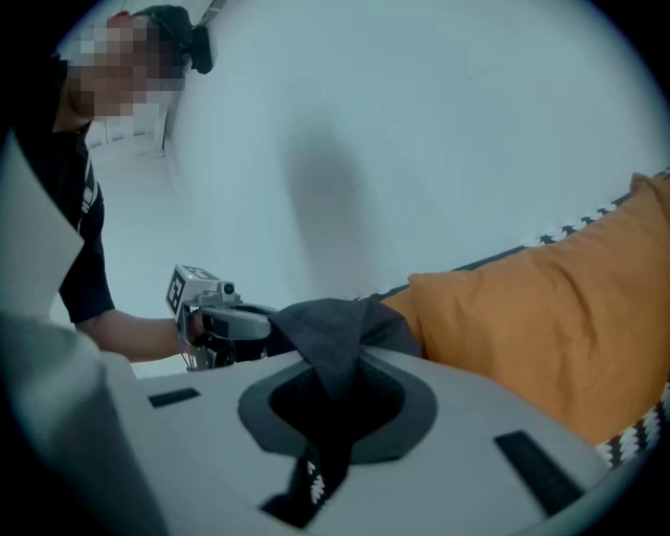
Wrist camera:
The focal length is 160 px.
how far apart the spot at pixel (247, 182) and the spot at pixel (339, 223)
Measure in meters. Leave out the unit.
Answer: 0.442
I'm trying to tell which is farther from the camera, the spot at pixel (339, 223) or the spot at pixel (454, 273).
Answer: spot at pixel (339, 223)
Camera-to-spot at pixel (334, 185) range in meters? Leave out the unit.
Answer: 0.410
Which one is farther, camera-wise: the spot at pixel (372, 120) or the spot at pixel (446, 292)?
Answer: spot at pixel (372, 120)
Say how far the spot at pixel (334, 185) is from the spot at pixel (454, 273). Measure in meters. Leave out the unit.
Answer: 0.362
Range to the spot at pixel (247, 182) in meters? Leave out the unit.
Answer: 0.547
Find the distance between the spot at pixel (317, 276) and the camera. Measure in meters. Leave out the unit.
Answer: 0.556
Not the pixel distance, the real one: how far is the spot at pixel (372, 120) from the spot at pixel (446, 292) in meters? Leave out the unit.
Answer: 0.404
